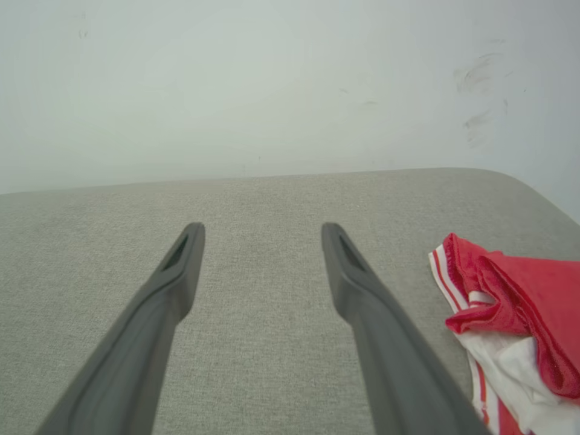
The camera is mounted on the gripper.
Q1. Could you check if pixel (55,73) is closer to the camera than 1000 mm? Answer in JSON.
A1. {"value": true}

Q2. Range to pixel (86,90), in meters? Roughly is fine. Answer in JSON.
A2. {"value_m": 0.58}

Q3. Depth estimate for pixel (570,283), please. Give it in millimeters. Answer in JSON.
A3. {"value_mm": 241}

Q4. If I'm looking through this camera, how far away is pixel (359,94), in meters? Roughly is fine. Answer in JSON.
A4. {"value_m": 0.60}

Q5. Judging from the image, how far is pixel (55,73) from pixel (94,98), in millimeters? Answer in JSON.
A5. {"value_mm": 91}

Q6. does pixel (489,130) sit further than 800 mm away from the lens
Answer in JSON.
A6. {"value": false}

